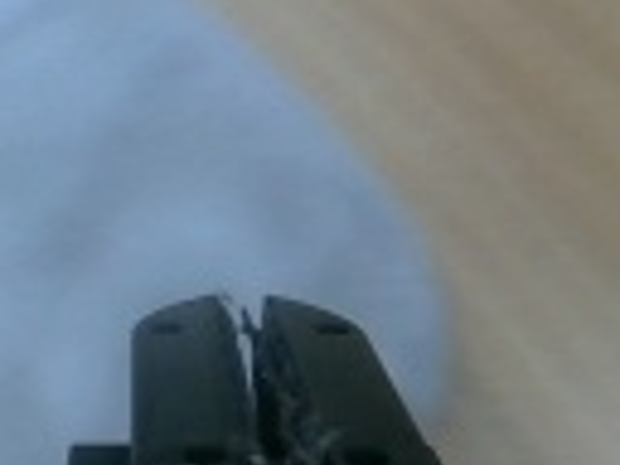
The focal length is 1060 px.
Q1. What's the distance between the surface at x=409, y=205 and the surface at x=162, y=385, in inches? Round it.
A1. Roughly 3 inches.

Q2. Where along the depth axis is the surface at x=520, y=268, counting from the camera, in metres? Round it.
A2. Estimated at 0.17 metres.

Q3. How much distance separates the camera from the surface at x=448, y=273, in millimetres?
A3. The depth is 166 millimetres.

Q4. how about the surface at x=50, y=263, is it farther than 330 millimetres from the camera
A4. no

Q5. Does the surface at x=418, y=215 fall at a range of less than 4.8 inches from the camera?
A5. no

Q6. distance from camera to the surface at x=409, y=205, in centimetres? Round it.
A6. Its depth is about 17 centimetres.

